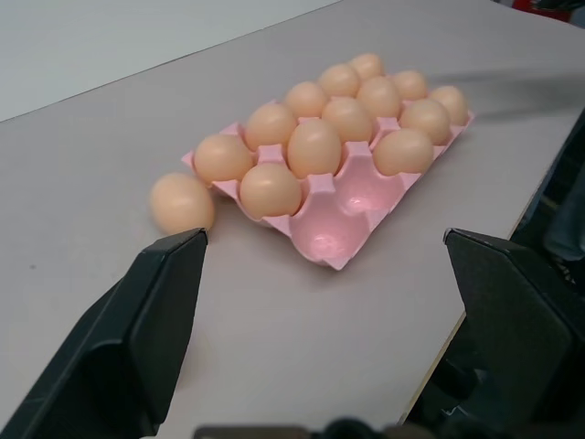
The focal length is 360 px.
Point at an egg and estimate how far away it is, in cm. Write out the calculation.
Pixel: (271, 192)
Edges: (240, 194), (299, 185)
Apparent size = √((299 - 240)² + (194 - 185)²) = 60 px
Actual size ≈ 3.8 cm
Depth = focal length × actual size / apparent size = 360 × 3.8 / 60 = 22.8 cm
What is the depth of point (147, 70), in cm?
37.6
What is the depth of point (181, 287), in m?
0.080
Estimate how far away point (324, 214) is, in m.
0.238
